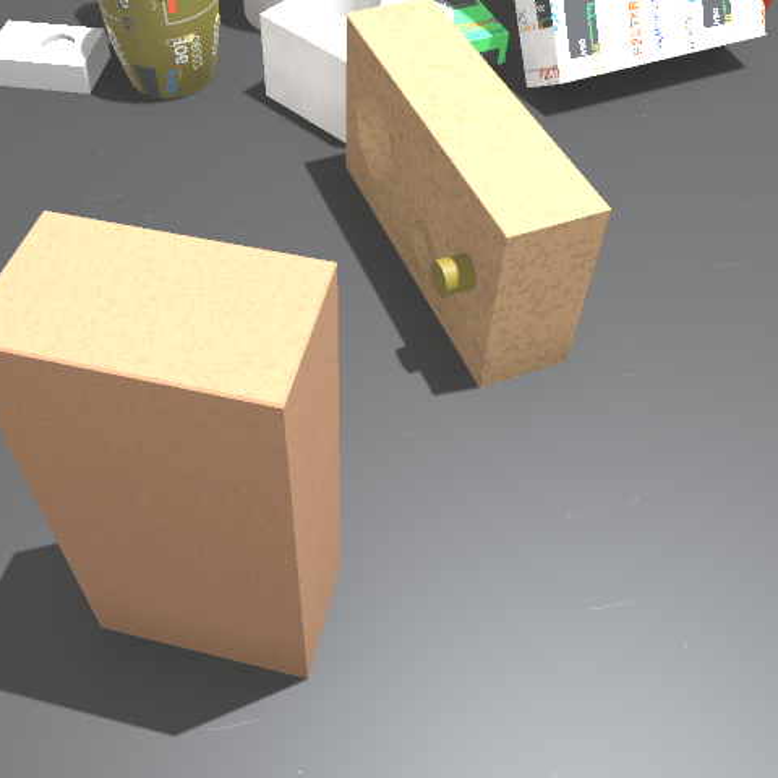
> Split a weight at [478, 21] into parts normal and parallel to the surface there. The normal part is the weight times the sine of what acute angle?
90 deg.
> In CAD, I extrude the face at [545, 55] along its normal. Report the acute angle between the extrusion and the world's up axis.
90 deg.
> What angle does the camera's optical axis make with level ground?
52 deg.
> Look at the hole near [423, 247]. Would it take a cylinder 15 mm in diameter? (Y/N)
Y.
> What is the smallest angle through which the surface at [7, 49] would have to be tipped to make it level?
0 deg.
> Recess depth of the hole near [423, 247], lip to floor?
7 mm.
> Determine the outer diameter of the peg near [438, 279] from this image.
18 mm.
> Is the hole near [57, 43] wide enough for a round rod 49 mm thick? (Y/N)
N.
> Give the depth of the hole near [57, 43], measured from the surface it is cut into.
4 mm.
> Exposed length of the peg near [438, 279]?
15 mm.
